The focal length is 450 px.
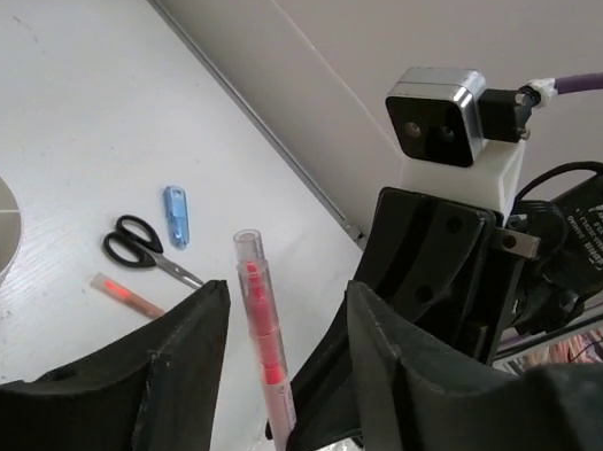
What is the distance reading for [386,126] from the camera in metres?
0.773

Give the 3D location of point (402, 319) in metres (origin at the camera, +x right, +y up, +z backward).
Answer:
(0.024, -0.022, -0.105)

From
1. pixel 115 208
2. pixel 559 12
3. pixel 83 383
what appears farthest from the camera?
pixel 559 12

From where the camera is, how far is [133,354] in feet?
0.278

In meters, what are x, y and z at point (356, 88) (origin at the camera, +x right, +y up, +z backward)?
(0.094, 0.231, -0.769)

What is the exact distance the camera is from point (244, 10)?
79.6 centimetres

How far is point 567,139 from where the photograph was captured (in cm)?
66.4

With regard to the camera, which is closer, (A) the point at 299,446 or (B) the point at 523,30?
(A) the point at 299,446

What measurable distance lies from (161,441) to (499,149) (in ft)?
0.616

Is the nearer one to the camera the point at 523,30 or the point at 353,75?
the point at 523,30

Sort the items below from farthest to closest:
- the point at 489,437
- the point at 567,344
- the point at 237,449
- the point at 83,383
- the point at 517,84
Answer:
1. the point at 567,344
2. the point at 517,84
3. the point at 237,449
4. the point at 83,383
5. the point at 489,437

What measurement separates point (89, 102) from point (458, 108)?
20.74 inches

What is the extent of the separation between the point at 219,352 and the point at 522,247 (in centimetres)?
13.4

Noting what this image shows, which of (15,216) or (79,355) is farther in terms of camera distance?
(79,355)

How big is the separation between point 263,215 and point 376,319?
0.587 meters

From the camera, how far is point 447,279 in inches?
7.29

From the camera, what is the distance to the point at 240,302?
56.5 centimetres

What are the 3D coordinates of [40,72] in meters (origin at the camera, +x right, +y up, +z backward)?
(-0.320, 0.187, -0.555)

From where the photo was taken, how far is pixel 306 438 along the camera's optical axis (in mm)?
164

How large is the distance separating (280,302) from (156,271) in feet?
0.580

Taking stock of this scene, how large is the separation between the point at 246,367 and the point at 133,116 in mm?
370

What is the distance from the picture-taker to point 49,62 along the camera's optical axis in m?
0.573

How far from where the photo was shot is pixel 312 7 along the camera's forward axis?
745 mm
